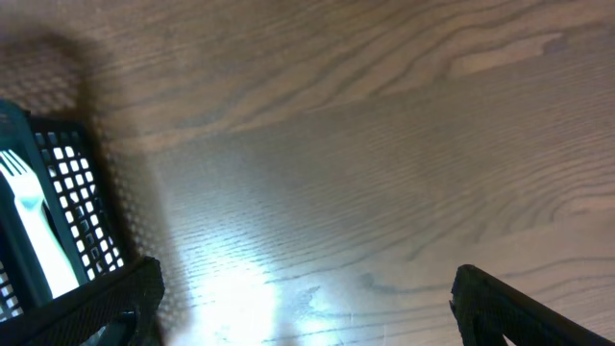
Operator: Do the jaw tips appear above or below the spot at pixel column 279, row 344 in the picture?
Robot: In the picture, the jaw tips are above the spot at pixel column 279, row 344.
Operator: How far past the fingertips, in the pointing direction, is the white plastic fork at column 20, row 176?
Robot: Roughly 0.177 m ahead of the tips.
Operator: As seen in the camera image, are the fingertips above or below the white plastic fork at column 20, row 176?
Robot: In the camera image, the fingertips are below the white plastic fork at column 20, row 176.
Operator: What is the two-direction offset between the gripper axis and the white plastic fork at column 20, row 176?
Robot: It's 0.257 m to the left and 0.048 m down.
